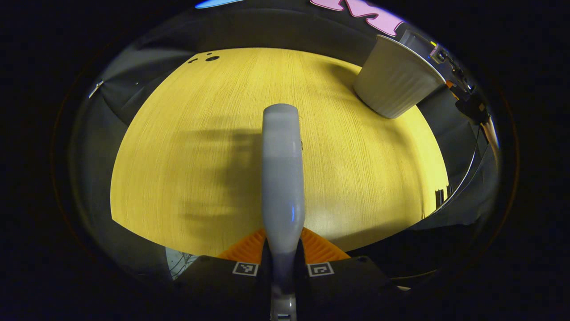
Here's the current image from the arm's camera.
distance camera the tabletop located at (186, 156)
(in centimeters) Round it. Answer in a sentence.
The range from the camera to the tabletop located at (186, 156) is 19cm.

The small broom located at (282, 178) is how far from the camera, in centimeters? Round it. Answer in a sentence.
From where the picture was taken, the small broom located at (282, 178) is about 11cm away.

Which one's further back, the spot at pixel (202, 192) or the spot at pixel (267, 63)? Answer in a sentence.
Of the spot at pixel (202, 192) and the spot at pixel (267, 63), the more distant from the viewpoint is the spot at pixel (267, 63).

Distance from camera: which is greater, the spot at pixel (208, 238) or the spot at pixel (329, 142)? Answer in a sentence.
Of the spot at pixel (208, 238) and the spot at pixel (329, 142), the more remote from the camera is the spot at pixel (329, 142).

How far away from the viewer does the spot at pixel (270, 263) sit, in centimeters? Round it. Answer in a sentence.
The camera sees the spot at pixel (270, 263) at a depth of 8cm.

